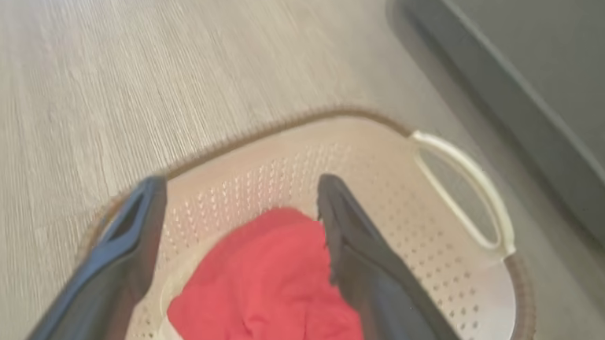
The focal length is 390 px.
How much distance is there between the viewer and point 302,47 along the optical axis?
0.566 metres

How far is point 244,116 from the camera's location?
0.498 meters

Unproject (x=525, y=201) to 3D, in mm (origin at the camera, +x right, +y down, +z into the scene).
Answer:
(270, 38, 506)

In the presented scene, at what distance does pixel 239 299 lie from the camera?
14.52 inches

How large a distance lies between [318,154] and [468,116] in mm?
276

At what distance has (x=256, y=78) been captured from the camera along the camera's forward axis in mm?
528

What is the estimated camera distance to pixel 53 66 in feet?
1.584

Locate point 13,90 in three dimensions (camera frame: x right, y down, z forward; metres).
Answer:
(-0.385, -0.105, 0.457)

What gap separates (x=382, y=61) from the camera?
1.881 ft

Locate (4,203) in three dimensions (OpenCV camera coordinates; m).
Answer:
(-0.338, 0.040, 0.396)

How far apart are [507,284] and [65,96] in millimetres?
521

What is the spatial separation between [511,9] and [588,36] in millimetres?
80

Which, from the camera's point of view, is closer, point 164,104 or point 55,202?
point 55,202

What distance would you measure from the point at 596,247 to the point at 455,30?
305 millimetres

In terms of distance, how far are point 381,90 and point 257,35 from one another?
0.200 m

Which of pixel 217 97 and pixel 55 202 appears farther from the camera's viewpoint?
pixel 217 97

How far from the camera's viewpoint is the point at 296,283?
0.382 meters

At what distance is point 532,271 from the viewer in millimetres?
468

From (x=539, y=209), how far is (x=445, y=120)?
153 mm

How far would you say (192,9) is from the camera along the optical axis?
0.569 metres

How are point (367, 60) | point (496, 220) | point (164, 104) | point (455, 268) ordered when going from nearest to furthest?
point (496, 220)
point (455, 268)
point (164, 104)
point (367, 60)

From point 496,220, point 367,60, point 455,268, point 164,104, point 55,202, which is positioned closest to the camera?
point 496,220
